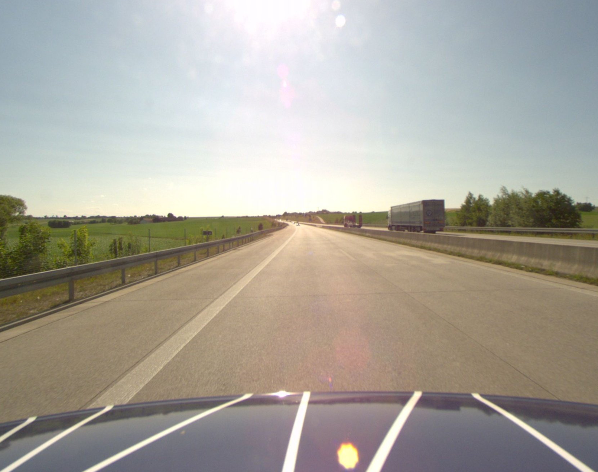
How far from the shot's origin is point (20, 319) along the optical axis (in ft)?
21.1

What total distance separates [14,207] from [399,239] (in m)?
71.9

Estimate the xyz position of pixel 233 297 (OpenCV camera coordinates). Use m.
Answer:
(-1.51, 1.44, 7.78)

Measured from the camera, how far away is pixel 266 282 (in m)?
9.60

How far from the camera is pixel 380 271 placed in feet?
36.0

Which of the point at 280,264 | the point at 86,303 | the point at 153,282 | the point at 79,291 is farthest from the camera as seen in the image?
the point at 280,264

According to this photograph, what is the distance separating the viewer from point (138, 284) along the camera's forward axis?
9861 millimetres

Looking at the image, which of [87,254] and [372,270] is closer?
[372,270]

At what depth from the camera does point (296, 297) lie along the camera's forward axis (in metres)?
7.49

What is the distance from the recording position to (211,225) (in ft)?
145

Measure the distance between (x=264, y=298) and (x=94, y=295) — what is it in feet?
14.6

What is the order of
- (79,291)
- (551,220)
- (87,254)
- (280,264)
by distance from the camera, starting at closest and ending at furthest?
(79,291) → (280,264) → (87,254) → (551,220)

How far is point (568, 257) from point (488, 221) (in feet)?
129

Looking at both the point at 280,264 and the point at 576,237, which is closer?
the point at 280,264

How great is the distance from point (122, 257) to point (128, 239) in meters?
2.81

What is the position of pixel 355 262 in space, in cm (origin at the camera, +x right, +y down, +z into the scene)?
(239, 109, 1367)

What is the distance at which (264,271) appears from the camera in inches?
467

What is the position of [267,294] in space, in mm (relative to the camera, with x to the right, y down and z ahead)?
(-737, 1400, 8006)

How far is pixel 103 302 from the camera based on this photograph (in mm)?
7907

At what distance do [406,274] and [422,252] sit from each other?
6.95 metres

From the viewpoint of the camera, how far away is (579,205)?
3091 cm

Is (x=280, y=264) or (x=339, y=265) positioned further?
(x=280, y=264)

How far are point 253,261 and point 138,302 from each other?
7.81 m
